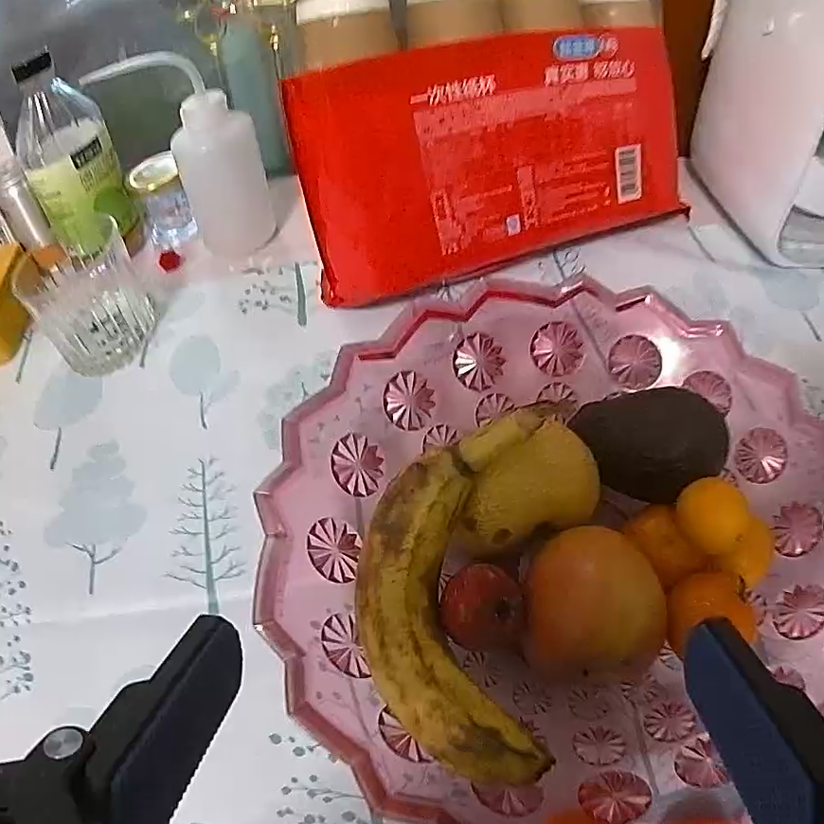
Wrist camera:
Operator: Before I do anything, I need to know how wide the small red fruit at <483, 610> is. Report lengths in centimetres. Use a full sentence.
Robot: The small red fruit at <483, 610> is approximately 3.4 centimetres in width.
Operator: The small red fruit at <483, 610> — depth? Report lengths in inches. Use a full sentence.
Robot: The small red fruit at <483, 610> is at a depth of 8.3 inches.
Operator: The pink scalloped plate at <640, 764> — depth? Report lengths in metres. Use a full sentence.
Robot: The pink scalloped plate at <640, 764> is at a depth of 0.208 metres.
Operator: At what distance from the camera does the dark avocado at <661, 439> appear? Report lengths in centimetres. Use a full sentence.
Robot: From the lens, the dark avocado at <661, 439> is about 25.4 centimetres away.
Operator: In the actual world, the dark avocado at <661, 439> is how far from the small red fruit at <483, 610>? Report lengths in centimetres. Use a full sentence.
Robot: The Euclidean distance from the dark avocado at <661, 439> to the small red fruit at <483, 610> measures 11.4 centimetres.
